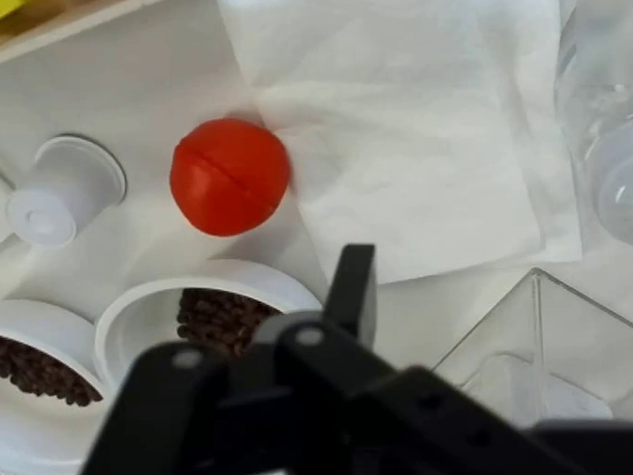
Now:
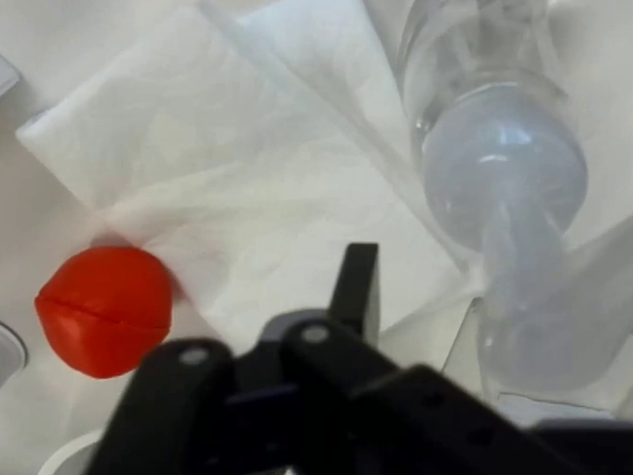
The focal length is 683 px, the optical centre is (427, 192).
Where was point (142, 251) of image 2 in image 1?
[273, 136]
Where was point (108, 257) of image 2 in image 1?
[242, 131]
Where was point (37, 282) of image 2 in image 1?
[164, 133]
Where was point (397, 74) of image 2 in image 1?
[558, 55]
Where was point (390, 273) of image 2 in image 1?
[481, 222]
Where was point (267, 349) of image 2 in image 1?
on the gripper
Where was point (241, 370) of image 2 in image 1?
on the gripper
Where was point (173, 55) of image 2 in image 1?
out of view
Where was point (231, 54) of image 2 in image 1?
out of view
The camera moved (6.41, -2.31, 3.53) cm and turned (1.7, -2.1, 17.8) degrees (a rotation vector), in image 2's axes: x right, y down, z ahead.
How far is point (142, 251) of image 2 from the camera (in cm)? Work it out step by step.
Same point in image 1: (273, 136)
Lens distortion: small
Corrected for the turn = (273, 136) rotated by (-1.7, 2.1, -17.8) degrees = (292, 202)
Shift in x = 292 - 142 = 150 px
Pixels from centre = 292 - 427 = -135 px
Depth = (focal length * move right - pixels from centre * move ahead) / shift = (683 * 6.41 - (-135) * 3.53) / 150 = (4378.03 - (-476.55)) / 150 = 4854.58 / 150 = 32.4 cm
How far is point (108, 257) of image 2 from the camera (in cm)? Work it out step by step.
Same point in image 1: (242, 131)
Lens distortion: small
Corrected for the turn = (242, 131) rotated by (-1.7, 2.1, -17.8) degrees = (262, 207)
Shift in x = 262 - 108 = 154 px
Pixels from centre = 262 - 427 = -165 px
Depth = (focal length * move right - pixels from centre * move ahead) / shift = (683 * 6.41 - (-165) * 3.53) / 154 = (4378.03 - (-582.45)) / 154 = 4960.48 / 154 = 32.2 cm
